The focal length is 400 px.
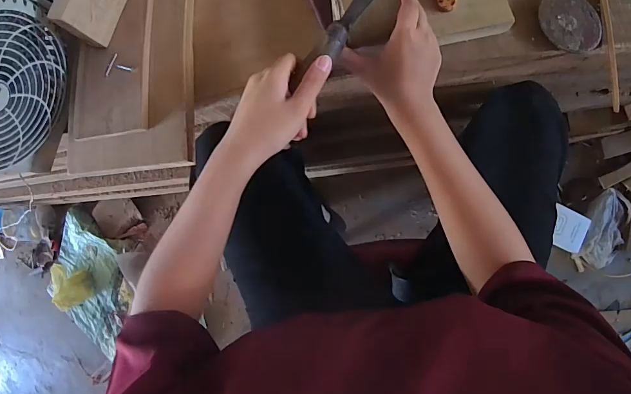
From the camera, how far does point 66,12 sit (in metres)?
0.358

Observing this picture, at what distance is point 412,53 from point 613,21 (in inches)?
13.59

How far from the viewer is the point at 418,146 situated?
40.2 cm

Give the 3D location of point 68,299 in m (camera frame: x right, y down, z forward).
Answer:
(-0.883, 0.388, 1.180)

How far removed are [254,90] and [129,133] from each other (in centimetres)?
18.2

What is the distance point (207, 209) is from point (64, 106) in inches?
14.60

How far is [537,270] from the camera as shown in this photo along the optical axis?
1.148 ft

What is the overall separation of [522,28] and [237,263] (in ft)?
1.711

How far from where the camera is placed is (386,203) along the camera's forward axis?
110.7 centimetres

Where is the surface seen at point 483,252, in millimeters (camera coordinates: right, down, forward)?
(173, 61, 383)

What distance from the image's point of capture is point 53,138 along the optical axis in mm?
555

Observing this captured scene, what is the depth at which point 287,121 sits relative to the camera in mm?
363

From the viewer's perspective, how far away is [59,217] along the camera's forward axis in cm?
128.7

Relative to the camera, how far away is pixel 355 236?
109.8cm

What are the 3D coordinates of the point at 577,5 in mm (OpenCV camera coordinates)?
(354, -253, 402)

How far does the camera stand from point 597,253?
0.886 metres
